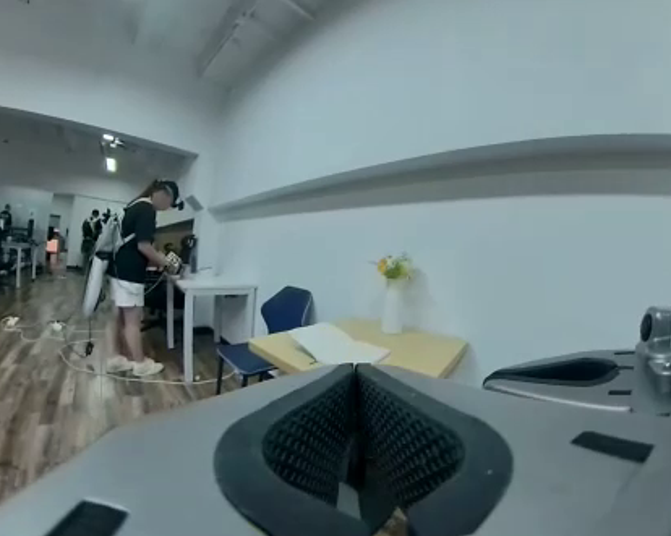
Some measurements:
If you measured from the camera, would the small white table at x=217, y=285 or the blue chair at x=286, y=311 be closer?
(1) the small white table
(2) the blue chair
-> (2)
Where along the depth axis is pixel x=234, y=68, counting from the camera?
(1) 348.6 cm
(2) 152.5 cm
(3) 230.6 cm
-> (3)
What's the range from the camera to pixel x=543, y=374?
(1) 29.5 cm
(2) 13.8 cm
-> (2)
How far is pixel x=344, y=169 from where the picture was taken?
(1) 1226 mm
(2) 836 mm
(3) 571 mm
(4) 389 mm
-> (1)
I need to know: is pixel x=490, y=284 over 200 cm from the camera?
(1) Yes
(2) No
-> (2)
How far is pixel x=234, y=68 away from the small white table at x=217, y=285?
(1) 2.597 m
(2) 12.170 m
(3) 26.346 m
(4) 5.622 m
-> (1)
